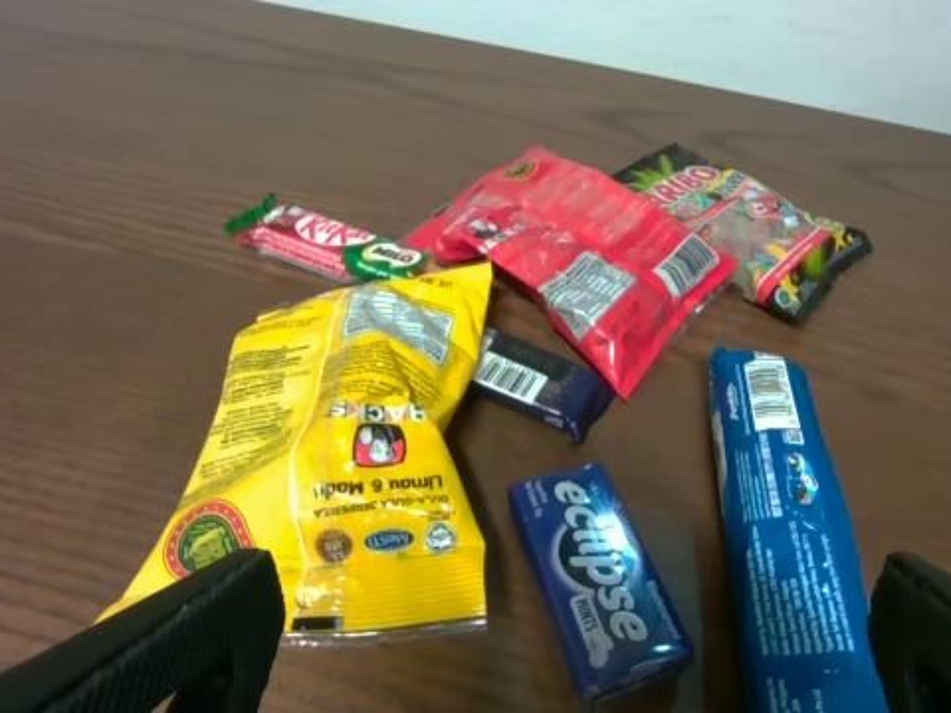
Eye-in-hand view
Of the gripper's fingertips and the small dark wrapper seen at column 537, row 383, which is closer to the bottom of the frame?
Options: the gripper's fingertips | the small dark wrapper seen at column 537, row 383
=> the gripper's fingertips
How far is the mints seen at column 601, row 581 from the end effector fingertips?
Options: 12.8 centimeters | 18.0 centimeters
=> 12.8 centimeters
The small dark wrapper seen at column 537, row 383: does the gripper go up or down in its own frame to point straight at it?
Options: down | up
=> down
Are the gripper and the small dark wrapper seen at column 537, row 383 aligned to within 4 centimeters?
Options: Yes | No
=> No
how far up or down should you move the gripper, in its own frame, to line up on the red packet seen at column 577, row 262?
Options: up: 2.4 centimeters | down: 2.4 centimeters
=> down: 2.4 centimeters
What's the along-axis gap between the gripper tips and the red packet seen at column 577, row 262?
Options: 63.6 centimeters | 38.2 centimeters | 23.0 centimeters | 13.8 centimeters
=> 23.0 centimeters
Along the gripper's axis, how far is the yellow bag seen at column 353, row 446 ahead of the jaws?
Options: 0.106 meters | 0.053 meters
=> 0.106 meters
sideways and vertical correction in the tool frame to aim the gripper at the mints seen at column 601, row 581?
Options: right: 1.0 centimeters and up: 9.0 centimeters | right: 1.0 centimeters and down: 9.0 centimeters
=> right: 1.0 centimeters and down: 9.0 centimeters
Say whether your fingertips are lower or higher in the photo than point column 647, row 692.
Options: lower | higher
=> higher
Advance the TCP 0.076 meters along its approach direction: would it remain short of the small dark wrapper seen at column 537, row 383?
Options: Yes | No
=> Yes
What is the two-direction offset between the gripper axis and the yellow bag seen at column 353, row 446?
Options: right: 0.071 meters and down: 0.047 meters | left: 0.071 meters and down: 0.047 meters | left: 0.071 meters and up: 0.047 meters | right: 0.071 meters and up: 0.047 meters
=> left: 0.071 meters and down: 0.047 meters
